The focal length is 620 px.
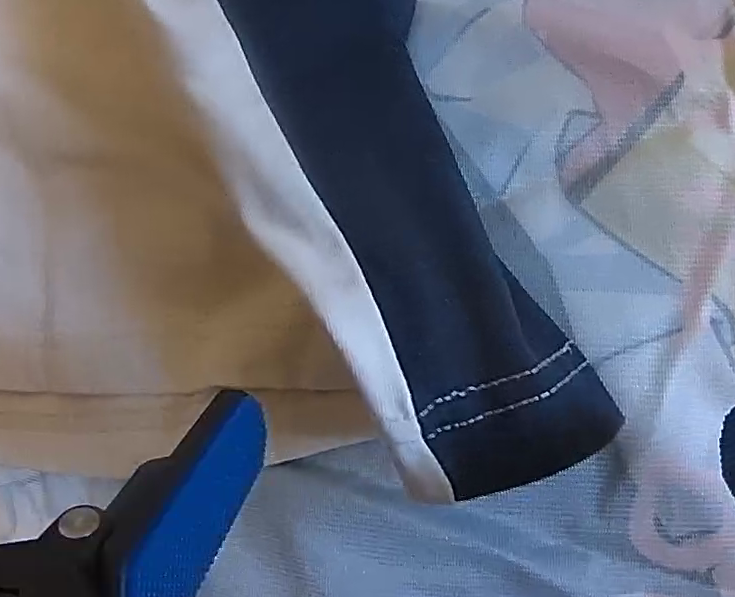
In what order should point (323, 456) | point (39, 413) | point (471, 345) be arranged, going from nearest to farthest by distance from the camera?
point (471, 345) → point (323, 456) → point (39, 413)

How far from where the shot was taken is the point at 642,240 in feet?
0.46

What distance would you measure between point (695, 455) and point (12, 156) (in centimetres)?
25.0

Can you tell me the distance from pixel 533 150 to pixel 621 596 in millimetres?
116

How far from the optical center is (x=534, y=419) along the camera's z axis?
12.5 cm

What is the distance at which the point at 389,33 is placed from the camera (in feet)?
0.49

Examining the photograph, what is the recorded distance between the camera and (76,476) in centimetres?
19.5

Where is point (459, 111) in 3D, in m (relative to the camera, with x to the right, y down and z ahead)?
(0.024, -0.050, 0.159)

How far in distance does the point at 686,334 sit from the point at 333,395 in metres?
0.09

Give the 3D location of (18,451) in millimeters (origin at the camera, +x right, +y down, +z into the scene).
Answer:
(-135, 61, 204)

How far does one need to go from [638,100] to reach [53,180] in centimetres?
19.5

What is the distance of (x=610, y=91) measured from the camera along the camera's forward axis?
145mm

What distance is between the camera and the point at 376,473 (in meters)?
0.16

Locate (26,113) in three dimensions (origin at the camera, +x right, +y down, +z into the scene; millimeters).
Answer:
(-136, -65, 206)

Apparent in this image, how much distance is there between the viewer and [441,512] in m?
0.15

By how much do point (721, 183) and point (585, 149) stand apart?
36 millimetres

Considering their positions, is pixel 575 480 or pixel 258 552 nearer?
pixel 575 480

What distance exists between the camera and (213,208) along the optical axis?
17.4 cm

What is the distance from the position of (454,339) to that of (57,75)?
7.04 inches

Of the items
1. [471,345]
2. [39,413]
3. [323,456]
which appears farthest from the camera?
[39,413]

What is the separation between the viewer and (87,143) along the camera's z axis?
0.633 ft

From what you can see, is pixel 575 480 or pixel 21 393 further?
pixel 21 393

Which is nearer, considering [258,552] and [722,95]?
[722,95]
